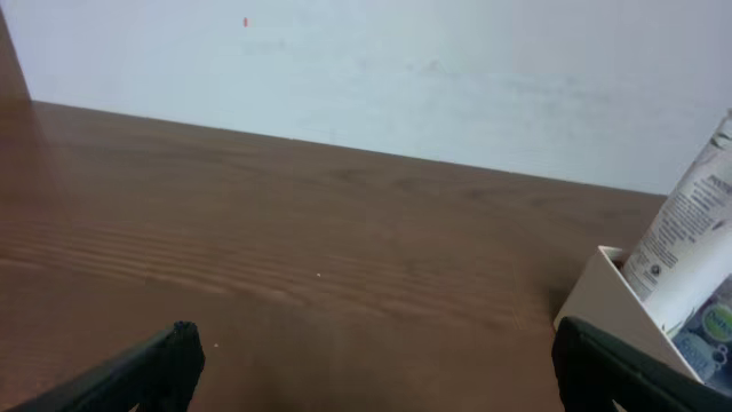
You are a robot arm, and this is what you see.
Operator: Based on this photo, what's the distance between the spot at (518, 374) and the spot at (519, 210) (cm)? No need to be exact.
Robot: 28 centimeters.
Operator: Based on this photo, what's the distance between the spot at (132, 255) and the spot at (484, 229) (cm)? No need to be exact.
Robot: 39 centimeters.
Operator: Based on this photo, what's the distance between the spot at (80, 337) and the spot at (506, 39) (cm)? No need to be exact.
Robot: 58 centimeters.
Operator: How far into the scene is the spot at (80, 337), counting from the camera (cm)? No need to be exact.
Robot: 27 centimeters.
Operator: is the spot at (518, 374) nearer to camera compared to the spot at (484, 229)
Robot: Yes.
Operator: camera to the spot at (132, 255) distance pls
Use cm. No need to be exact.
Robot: 34 centimeters.
